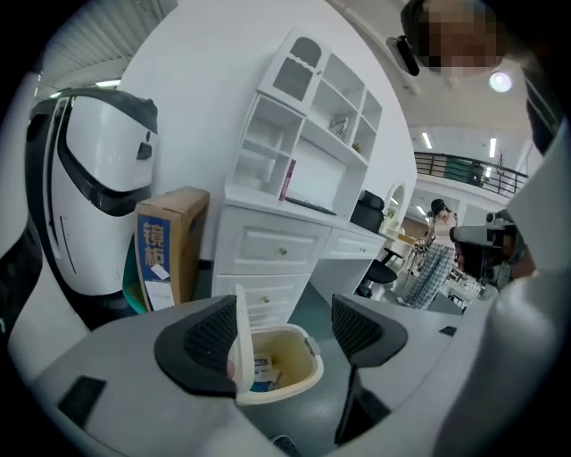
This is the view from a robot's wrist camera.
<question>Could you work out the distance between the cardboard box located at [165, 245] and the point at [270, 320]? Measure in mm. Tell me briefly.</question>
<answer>Between the cardboard box located at [165, 245] and the point at [270, 320], the distance is 582 mm.</answer>
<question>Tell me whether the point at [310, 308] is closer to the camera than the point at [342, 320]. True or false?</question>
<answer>False.</answer>
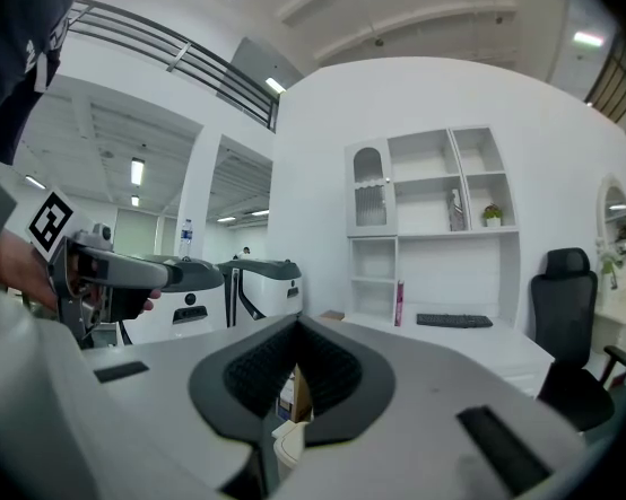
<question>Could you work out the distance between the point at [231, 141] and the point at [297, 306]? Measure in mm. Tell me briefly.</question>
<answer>Between the point at [231, 141] and the point at [297, 306], the distance is 1943 mm.</answer>
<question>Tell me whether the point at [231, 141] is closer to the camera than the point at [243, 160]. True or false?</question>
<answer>True.</answer>
